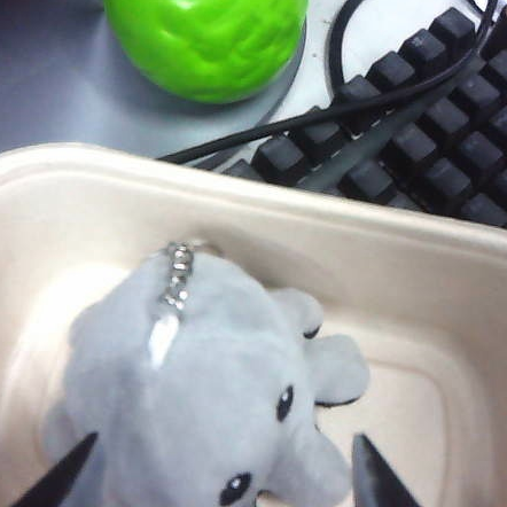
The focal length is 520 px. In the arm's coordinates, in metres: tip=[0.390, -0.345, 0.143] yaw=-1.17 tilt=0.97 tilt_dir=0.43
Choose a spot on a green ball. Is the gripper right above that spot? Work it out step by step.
Green ball: at (205, 20)
Where the gripper would land: (234, 448)
Offset right in the image ≈ -0.019 m
Offset up in the image ≈ 0.139 m
Image right, in the arm's axes = (cos(yaw), sin(yaw)) = (cos(-1.17), sin(-1.17)) = (0.390, -0.921)
Image up, in the arm's axes = (-sin(yaw), cos(yaw)) = (0.921, 0.390)
Move = offset right · image right + offset up · image up = -0.019 · (0.390, -0.921) + 0.139 · (0.921, 0.390) = (0.121, 0.072) m
New position = tip + move = (0.390, -0.345) + (0.121, 0.072) = (0.511, -0.273) m
Length of the move = √(0.121² + 0.072²) = 0.141 m
Lined up (within 0.02 m)? 0.141 ≥ 0.02, so no
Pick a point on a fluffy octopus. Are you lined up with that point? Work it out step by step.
Fluffy octopus: at (200, 381)
Where the gripper would land: (234, 448)
Offset right in the image ≈ -0.007 m
Offset up in the image ≈ 0.012 m
Image right, in the arm's axes = (cos(yaw), sin(yaw)) = (cos(-1.17), sin(-1.17)) = (0.390, -0.921)
Image up, in the arm's axes = (-sin(yaw), cos(yaw)) = (0.921, 0.390)
Move = offset right · image right + offset up · image up = -0.007 · (0.390, -0.921) + 0.012 · (0.921, 0.390) = (0.008, 0.011) m
New position = tip + move = (0.390, -0.345) + (0.008, 0.011) = (0.398, -0.334) m
Length of the move = √(0.008² + 0.011²) = 0.014 m
Lined up (within 0.02 m)? 0.014 < 0.02, so yes
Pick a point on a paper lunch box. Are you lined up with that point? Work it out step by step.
Paper lunch box: at (359, 208)
Where the gripper would land: (234, 448)
Offset right in the image ≈ 0.029 m
Offset up in the image ≈ 0.060 m
Image right, in the arm's axes = (cos(yaw), sin(yaw)) = (cos(-1.17), sin(-1.17)) = (0.390, -0.921)
Image up, in the arm's axes = (-sin(yaw), cos(yaw)) = (0.921, 0.390)
Move = offset right · image right + offset up · image up = 0.029 · (0.390, -0.921) + 0.060 · (0.921, 0.390) = (0.067, -0.003) m
New position = tip + move = (0.390, -0.345) + (0.067, -0.003) = (0.457, -0.348) m
Length of the move = √(0.067² + (-0.003)²) = 0.067 m
Lined up (within 0.02 m)? 0.067 ≥ 0.02, so no
